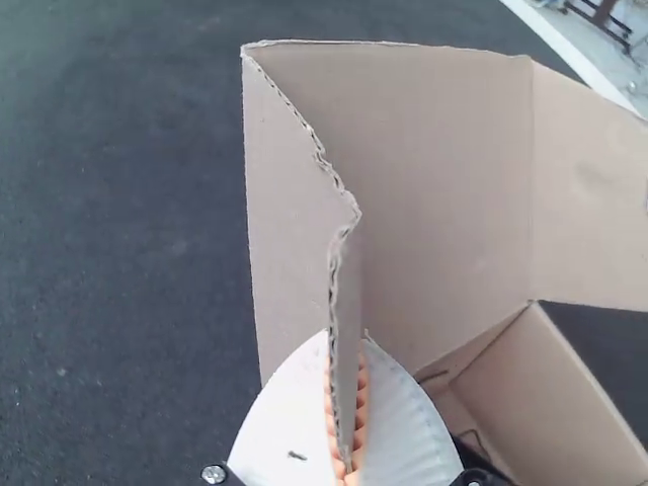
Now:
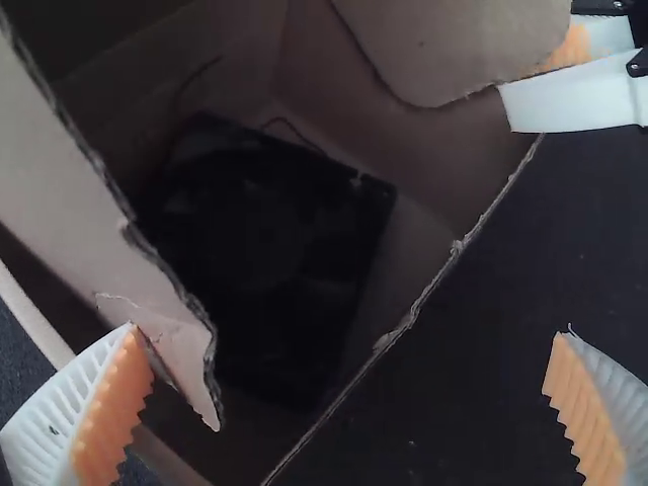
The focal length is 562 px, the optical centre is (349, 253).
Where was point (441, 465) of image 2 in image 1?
out of view
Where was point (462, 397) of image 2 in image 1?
out of view
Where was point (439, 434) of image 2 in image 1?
out of view
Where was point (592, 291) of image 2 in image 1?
out of view
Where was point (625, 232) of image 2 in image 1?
out of view
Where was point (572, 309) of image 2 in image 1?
out of view
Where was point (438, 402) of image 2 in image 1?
out of view
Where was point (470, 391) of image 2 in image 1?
out of view
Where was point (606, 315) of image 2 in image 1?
out of view
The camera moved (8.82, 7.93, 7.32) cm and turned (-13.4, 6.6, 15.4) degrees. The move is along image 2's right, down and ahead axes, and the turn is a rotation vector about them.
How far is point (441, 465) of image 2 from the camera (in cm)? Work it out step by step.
Match in image 1: out of view, so can't triangulate
Depth by eye ≈ 20.6 cm
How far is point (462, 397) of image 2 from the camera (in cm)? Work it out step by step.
Match in image 1: out of view, so can't triangulate
Depth by eye ≈ 22.3 cm
